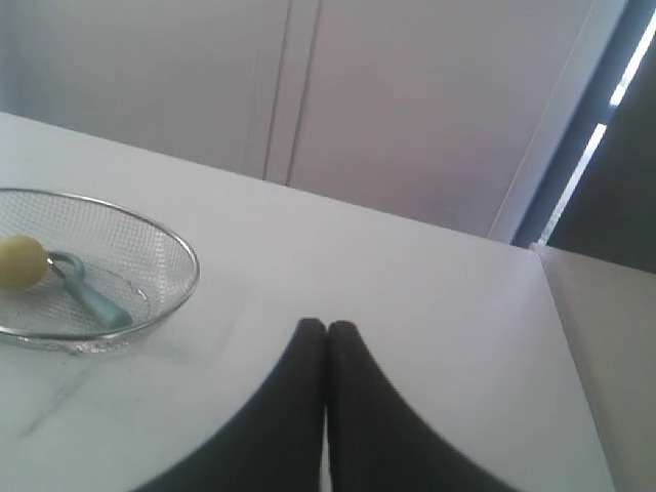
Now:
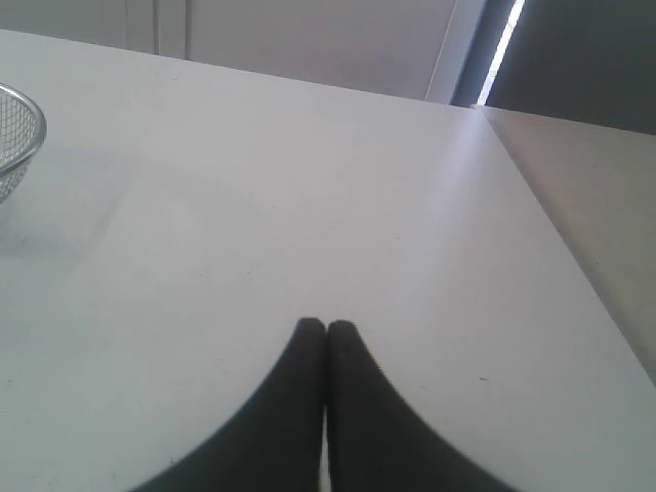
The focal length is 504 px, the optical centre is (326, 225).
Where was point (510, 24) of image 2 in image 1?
[578, 174]
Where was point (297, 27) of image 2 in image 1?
[385, 153]
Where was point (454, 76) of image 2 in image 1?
[522, 209]
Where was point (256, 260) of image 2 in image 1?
hidden
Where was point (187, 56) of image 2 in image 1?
[290, 166]
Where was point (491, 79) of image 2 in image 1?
[556, 217]
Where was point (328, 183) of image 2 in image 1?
[387, 324]
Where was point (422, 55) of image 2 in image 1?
[494, 188]
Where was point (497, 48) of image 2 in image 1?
[564, 192]
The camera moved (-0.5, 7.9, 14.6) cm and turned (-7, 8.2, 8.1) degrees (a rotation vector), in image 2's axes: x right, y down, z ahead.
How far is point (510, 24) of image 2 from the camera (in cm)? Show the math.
Match in image 1: (578, 174)
Lens distortion: small
Without the rotation = (578, 174) rotated by (7, -8.2, -8.1) degrees = (485, 86)
Shift in y = 86 - 24 = 62 px
Pixels from centre = 86 - 225 = -139 px
Depth = (focal length * move down - pixels from centre * move ahead) / shift = (504 * 7.9 - (-139) * 14.6) / 62 = (3981.6 - (-2029.4)) / 62 = 6011 / 62 = 97.0 cm
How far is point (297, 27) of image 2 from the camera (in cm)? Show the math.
Match in image 1: (385, 153)
Lens distortion: small
Without the rotation = (385, 153) rotated by (7, -8.2, -8.1) degrees = (298, 87)
Shift in y = 87 - 27 = 60 px
Pixels from centre = 87 - 225 = -138 px
Depth = (focal length * move down - pixels from centre * move ahead) / shift = (504 * 7.9 - (-138) * 14.6) / 60 = (3981.6 - (-2014.8)) / 60 = 5996.4 / 60 = 99.9 cm
